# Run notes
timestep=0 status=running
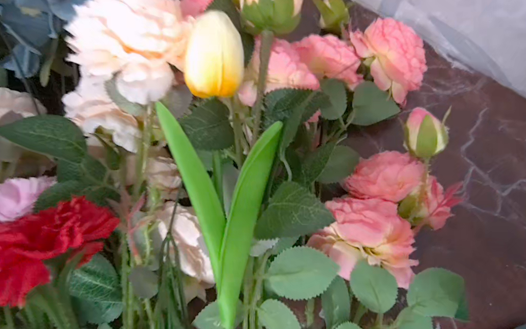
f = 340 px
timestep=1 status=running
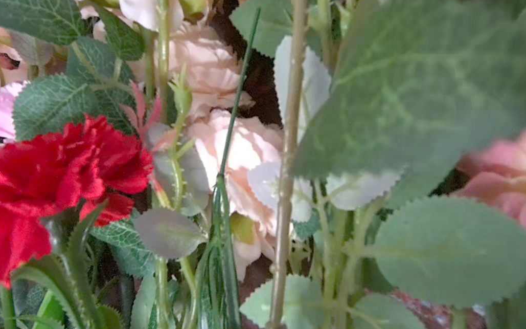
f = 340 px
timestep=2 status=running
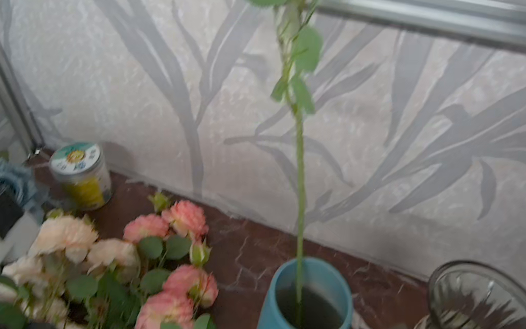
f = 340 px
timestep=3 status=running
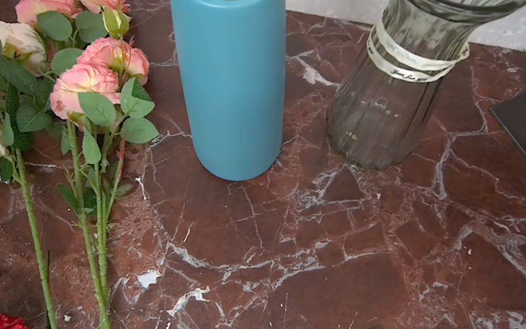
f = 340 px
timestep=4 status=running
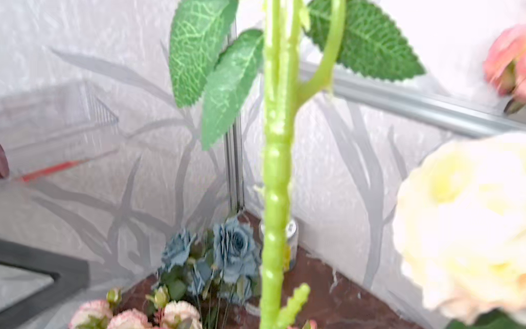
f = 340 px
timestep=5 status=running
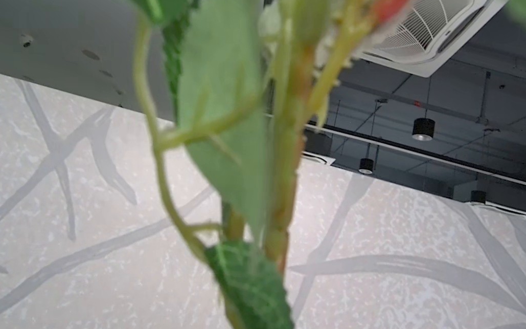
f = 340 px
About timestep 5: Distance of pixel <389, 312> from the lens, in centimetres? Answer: 53.8cm.
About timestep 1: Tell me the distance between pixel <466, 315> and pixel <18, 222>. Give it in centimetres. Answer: 15.6cm.
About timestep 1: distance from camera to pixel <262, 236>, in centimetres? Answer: 14.5cm.
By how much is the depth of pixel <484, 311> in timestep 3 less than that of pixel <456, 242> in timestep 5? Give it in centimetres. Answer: 22.4cm.
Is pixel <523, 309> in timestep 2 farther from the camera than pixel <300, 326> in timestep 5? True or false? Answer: False.
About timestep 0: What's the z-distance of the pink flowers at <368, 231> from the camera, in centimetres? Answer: 21.8cm.
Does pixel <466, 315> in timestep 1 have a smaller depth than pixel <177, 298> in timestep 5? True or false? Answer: True.
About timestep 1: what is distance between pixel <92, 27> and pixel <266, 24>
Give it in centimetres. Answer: 7.5cm.
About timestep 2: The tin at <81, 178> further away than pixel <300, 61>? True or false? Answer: True.
